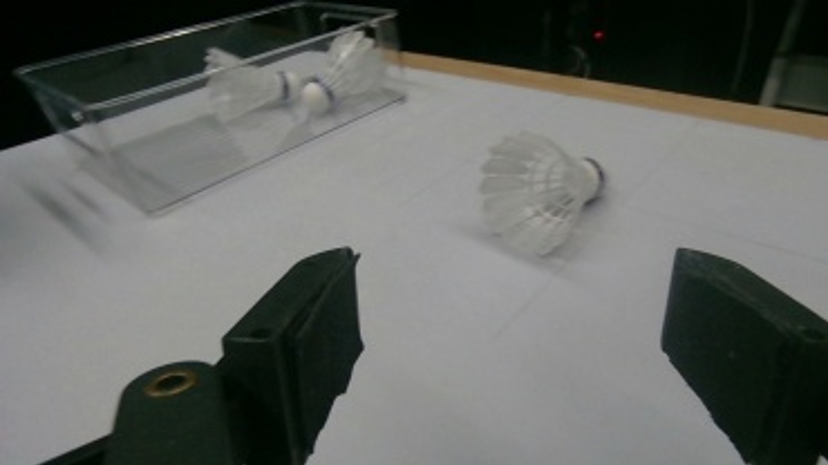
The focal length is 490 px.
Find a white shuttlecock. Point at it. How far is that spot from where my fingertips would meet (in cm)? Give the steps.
Where the fingertips would meet: at (511, 296), depth ≈ 11.2 cm
White shuttlecock: at (542, 184), depth ≈ 26.1 cm
Ahead = object depth - fingertip depth = 26.1 - 11.2 = 14.9 cm
Right of the fingertips ≈ 2.8 cm
Down from the fingertips ≈ -5.1 cm
Total distance = √(ahead² + right² + down²) = √(14.9² + 2.8² + (-5.1)²) = 16.0 cm
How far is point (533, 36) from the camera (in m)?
1.730
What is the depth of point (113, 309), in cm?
25.1
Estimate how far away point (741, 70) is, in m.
1.482
